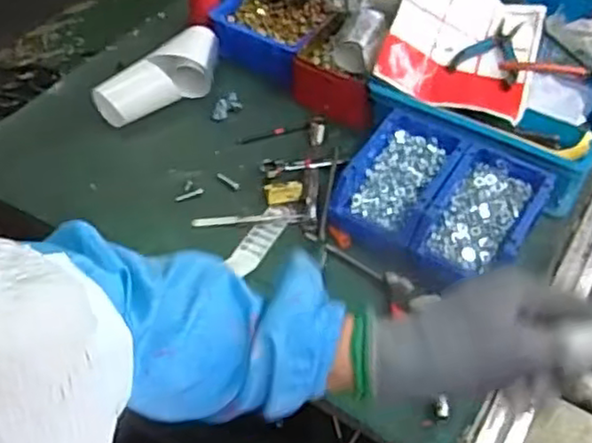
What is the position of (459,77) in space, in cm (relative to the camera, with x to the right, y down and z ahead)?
(21.7, -19.1, 90.7)

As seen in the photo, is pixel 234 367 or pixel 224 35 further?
pixel 224 35

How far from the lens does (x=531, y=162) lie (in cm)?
78.7

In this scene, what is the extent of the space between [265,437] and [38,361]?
868mm

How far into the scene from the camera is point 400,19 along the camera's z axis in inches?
36.38

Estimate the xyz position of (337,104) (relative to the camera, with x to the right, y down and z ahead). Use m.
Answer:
(0.056, -0.157, 0.913)

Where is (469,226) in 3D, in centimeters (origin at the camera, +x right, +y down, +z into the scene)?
(19.6, 0.6, 76.2)

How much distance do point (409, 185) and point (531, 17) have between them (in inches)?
14.09

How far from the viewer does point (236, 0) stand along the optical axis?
1.00 meters

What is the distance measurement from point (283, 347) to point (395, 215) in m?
0.45

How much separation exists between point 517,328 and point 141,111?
661mm

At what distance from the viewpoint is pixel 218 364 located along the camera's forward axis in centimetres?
37.7

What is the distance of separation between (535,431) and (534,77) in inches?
18.71

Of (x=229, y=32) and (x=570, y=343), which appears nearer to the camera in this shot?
(x=570, y=343)

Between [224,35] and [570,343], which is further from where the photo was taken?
[224,35]

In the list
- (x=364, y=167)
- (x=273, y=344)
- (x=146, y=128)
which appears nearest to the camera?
(x=273, y=344)

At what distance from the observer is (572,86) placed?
2.951ft

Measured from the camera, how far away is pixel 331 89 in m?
0.90

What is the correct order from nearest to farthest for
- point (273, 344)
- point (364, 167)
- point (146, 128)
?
1. point (273, 344)
2. point (364, 167)
3. point (146, 128)

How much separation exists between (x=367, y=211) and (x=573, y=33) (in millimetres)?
415

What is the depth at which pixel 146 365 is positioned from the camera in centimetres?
36.0

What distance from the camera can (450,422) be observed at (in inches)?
25.32

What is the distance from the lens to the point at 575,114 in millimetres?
900
